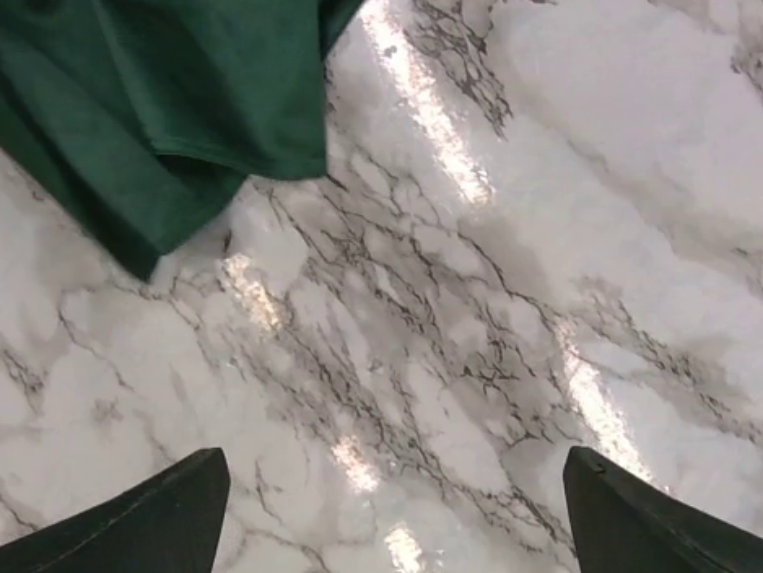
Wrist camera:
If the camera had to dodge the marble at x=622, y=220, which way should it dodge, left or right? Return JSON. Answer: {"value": "left"}
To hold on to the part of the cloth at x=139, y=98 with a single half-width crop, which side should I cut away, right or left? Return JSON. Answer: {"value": "right"}
